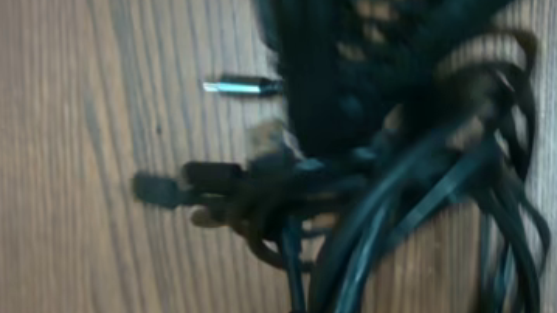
depth from camera for the spot at pixel (183, 166)
I need it in m. Digits only.
0.273

Can you tell how far the spot at pixel (523, 281) is from the camera? I need it in m. Digits only.
0.230

What's the as-the-crow-flies distance from the spot at pixel (447, 223) to the thin pin plug at (242, 82)? I need it in m. Digits only.
0.125

So how far is the spot at pixel (27, 11) from the spot at pixel (190, 39)? I need it in m. Digits only.
0.097

ok so the spot at pixel (107, 248) and the spot at pixel (447, 223), which one is further away from the camera in this shot
spot at pixel (107, 248)

Depth estimate for the thin pin plug at (242, 82), please. I need it in m. Digits only.
0.264

Range to the spot at pixel (27, 11)? I need it in m. Digits only.
0.294

